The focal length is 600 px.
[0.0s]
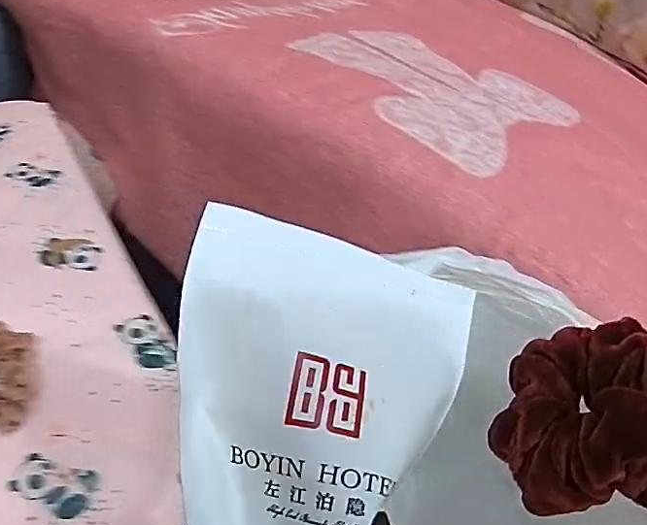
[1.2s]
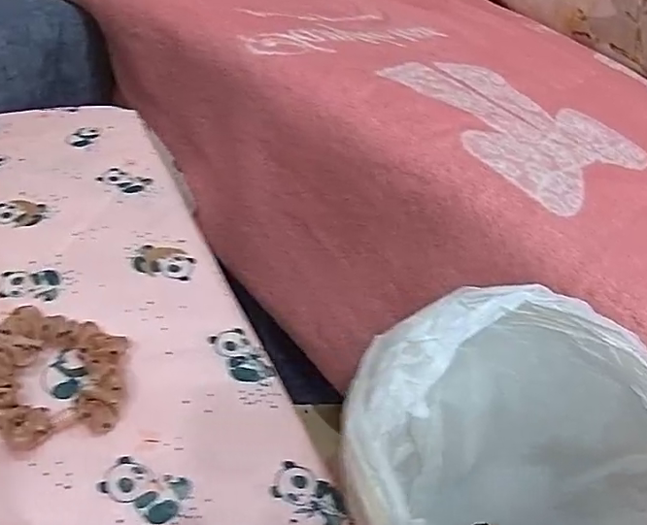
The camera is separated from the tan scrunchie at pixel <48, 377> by 251mm.
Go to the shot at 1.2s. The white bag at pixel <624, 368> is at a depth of 341mm.
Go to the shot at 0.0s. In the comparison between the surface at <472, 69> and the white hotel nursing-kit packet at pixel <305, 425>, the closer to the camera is the white hotel nursing-kit packet at pixel <305, 425>.
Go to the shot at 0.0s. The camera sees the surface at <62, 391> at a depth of 245mm.
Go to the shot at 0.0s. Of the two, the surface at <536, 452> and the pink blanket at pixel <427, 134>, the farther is the pink blanket at pixel <427, 134>.
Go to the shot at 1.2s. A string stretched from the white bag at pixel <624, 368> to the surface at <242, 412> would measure 241mm.
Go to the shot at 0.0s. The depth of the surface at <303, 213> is 450mm.
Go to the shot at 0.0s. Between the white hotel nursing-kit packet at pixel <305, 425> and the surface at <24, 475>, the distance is 163mm.
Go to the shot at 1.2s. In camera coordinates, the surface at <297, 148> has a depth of 492mm.
